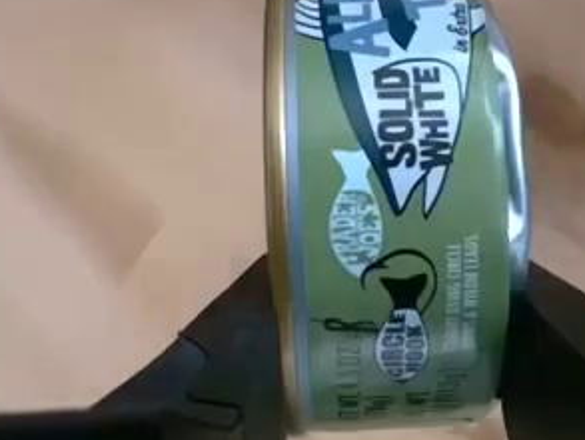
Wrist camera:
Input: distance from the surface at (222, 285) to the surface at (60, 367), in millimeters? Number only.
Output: 85
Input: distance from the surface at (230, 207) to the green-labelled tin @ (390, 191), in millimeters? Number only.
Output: 166
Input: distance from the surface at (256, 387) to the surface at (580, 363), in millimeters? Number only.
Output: 35
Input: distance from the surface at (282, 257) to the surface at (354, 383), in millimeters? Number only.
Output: 21
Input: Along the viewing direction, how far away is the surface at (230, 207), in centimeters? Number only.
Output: 24.6
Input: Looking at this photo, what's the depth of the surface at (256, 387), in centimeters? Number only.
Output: 7.0
